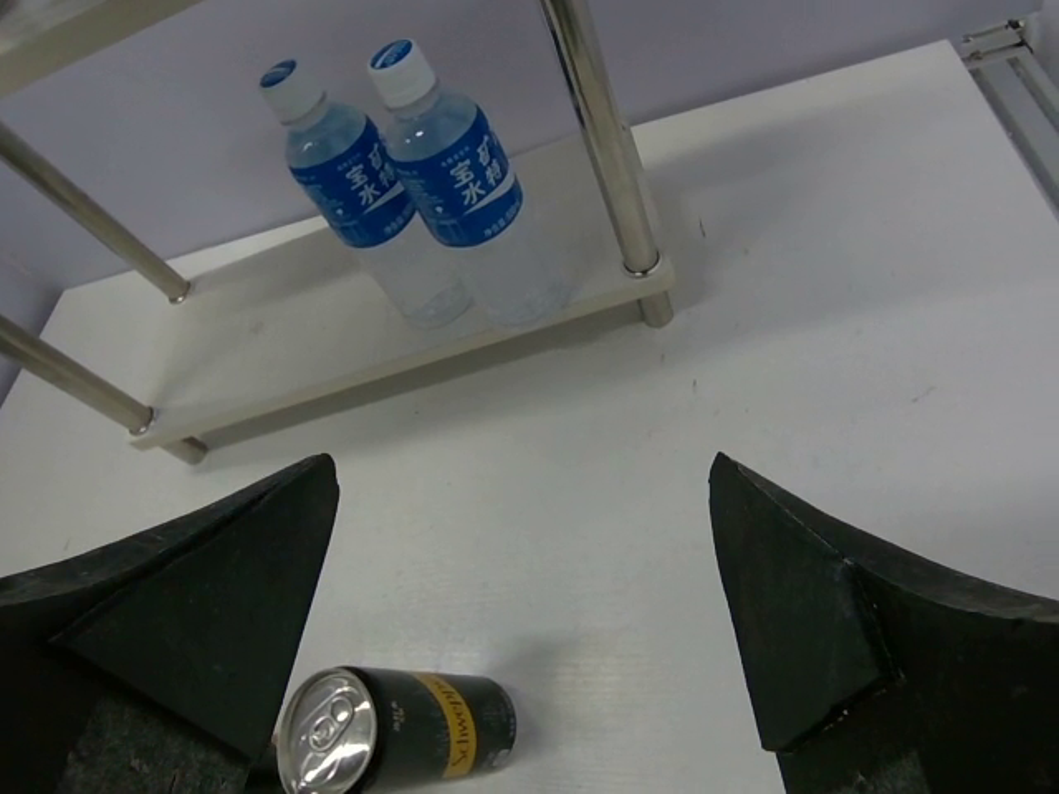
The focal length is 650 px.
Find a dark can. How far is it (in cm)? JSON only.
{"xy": [361, 728], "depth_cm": 28.3}
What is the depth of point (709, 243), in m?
0.554
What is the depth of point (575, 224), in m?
0.525
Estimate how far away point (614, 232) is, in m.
0.457
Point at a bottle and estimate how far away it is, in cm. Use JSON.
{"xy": [336, 153], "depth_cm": 39.1}
